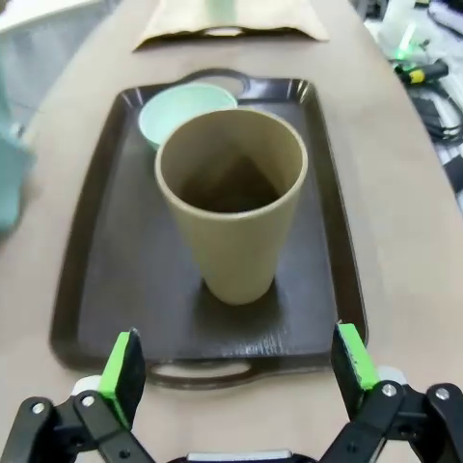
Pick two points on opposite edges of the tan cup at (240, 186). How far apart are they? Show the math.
Physical span ~ 11.3 cm
Edge pixels: (206, 114), (277, 261)
Span in pixels = sqrt((277 - 206)**2 + (261 - 114)**2) = 163 px
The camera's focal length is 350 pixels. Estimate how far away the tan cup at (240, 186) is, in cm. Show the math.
Depth = focal length * physical span / span in pixels = 350 * 11.3 / 163 = 24.3 cm
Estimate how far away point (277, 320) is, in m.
0.311
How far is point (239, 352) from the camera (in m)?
0.295
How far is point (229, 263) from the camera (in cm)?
22.5
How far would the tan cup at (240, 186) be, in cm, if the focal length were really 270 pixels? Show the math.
Depth = focal length * physical span / span in pixels = 270 * 11.3 / 163 = 18.7 cm
